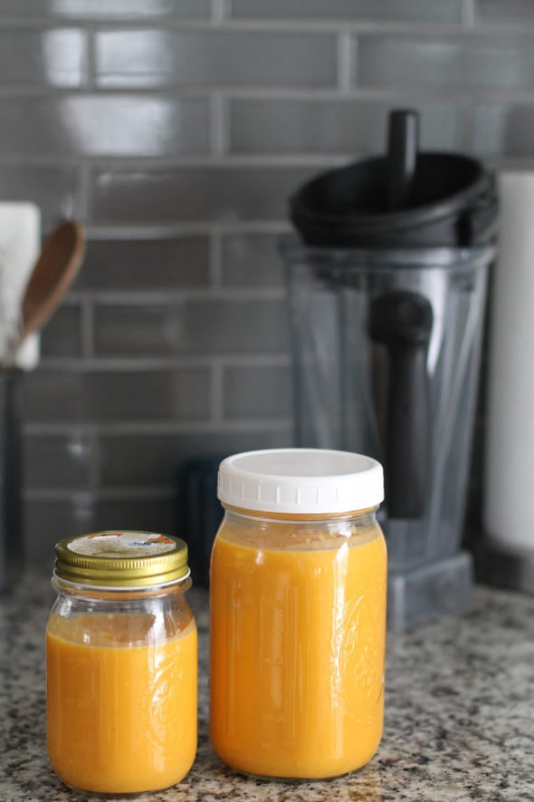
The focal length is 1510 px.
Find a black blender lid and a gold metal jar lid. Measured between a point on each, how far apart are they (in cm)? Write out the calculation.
Black blender lid: pixel (398, 198), depth ≈ 112.3 cm
Gold metal jar lid: pixel (121, 559), depth ≈ 82.5 cm
Offset in the image plane ≈ 29.6 cm
Depth offset = 112.3 - 82.5 = 29.8 cm
Straight-line distance = √(offset in the image plane² + depth offset²) = √(29.6² + 29.8²) = 42.0 cm
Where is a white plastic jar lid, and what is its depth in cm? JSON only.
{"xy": [300, 481], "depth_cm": 82.6}
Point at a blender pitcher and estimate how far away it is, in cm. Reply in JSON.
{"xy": [395, 347], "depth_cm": 108.6}
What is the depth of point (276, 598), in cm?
84.1
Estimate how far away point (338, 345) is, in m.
1.138
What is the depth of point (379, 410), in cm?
111.0
